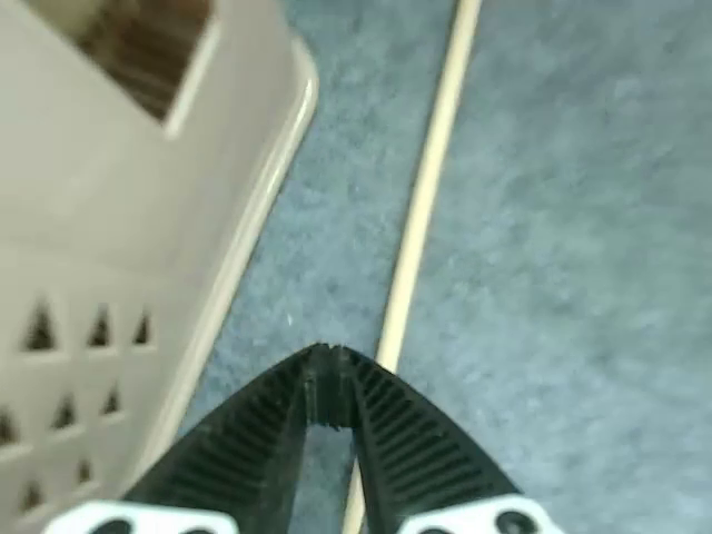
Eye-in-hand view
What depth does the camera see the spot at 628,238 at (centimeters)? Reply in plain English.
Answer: The camera is separated from the spot at 628,238 by 15.7 cm.
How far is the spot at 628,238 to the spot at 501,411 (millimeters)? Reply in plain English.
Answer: The spot at 628,238 and the spot at 501,411 sit about 67 mm from each other.
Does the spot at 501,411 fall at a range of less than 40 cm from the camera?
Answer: yes
